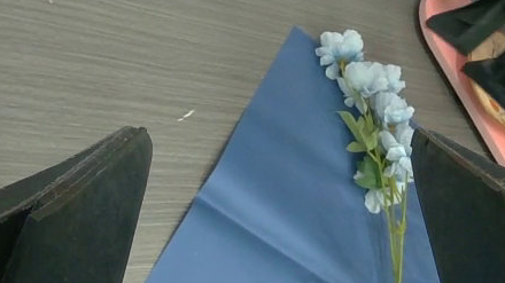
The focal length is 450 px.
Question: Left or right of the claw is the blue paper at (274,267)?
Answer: left

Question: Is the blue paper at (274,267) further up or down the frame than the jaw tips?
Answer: down

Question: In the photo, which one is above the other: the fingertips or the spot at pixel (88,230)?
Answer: the fingertips

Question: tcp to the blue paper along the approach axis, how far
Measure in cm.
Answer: around 6.8 cm

